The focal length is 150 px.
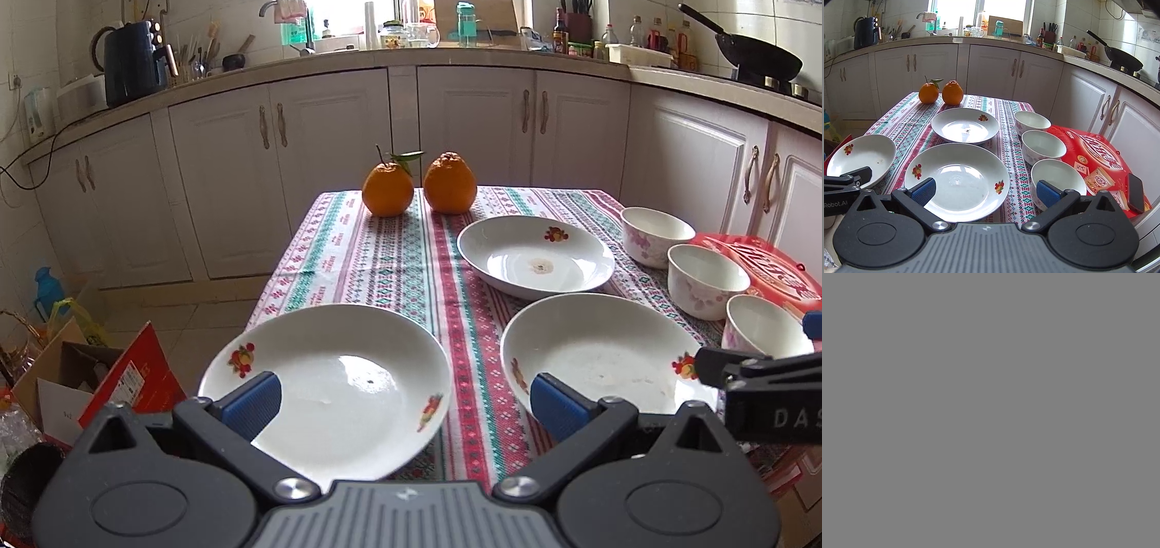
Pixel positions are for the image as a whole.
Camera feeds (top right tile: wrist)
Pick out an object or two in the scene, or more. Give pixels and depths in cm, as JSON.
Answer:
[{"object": "red box", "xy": [1097, 155], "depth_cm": 43.3}]

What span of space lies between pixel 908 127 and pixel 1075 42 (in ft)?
5.046

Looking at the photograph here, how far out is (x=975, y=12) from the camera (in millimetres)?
1207

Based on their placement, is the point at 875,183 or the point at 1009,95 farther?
the point at 1009,95

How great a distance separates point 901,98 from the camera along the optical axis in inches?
46.46

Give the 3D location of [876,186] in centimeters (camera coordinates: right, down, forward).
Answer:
(-21.2, 8.1, 23.9)

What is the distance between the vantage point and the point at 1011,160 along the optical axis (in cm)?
35.5

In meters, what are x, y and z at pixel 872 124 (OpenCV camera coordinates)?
(-1.175, -0.206, 1.286)

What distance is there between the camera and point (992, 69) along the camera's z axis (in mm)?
1092

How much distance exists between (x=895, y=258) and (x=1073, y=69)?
1248 mm

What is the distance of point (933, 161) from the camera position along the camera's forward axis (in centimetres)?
29.9

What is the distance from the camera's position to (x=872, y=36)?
84.9 cm

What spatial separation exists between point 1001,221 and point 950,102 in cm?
45.3

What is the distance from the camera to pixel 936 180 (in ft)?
0.912

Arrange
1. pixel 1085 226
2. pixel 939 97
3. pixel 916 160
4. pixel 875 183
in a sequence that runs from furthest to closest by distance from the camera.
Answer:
pixel 939 97, pixel 916 160, pixel 875 183, pixel 1085 226

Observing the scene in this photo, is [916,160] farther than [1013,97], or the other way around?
[1013,97]

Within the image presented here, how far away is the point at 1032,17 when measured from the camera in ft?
3.879

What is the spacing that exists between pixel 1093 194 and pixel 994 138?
30.1 cm
